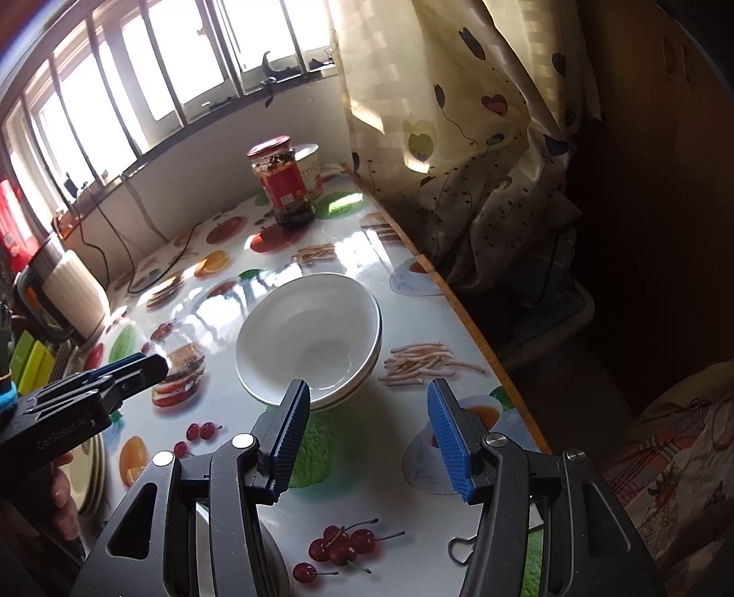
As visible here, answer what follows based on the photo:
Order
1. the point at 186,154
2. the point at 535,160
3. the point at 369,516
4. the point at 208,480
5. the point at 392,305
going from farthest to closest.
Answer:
the point at 186,154 → the point at 535,160 → the point at 392,305 → the point at 369,516 → the point at 208,480

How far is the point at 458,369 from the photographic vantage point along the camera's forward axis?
208mm

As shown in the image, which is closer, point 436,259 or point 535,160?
point 535,160

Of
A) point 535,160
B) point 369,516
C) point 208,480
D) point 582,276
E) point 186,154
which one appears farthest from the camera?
point 582,276

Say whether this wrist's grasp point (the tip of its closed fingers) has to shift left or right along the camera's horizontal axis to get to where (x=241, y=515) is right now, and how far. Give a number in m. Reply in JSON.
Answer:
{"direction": "left", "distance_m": 0.029}

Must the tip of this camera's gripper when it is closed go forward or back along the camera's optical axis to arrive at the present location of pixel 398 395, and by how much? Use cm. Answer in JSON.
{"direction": "forward", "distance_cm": 7.9}

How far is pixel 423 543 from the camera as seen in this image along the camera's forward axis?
13.3 centimetres

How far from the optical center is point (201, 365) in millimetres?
273

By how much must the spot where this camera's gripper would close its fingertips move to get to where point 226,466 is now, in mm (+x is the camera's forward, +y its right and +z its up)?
(-67, -40, -6)

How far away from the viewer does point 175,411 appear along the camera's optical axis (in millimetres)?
239

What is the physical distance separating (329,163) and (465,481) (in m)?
0.645

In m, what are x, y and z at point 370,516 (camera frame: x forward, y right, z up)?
(0.154, 0.003, -0.138)

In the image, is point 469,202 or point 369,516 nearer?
point 369,516

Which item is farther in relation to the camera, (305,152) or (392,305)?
(305,152)

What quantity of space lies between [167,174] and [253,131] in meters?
0.225

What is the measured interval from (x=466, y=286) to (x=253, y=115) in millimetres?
561

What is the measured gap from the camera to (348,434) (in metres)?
0.197

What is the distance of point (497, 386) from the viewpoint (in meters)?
0.192

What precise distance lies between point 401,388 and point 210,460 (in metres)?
0.164

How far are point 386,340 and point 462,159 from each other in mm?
354

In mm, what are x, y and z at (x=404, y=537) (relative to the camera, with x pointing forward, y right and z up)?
(139, 25, -148)

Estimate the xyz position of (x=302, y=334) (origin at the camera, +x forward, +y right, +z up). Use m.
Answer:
(0.226, -0.052, -0.019)

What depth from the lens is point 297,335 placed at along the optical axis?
0.226m

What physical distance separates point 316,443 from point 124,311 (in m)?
0.498

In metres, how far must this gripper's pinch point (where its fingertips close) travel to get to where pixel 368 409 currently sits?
0.086

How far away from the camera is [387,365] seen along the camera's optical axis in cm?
22.7

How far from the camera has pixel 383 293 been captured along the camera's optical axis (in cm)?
27.7
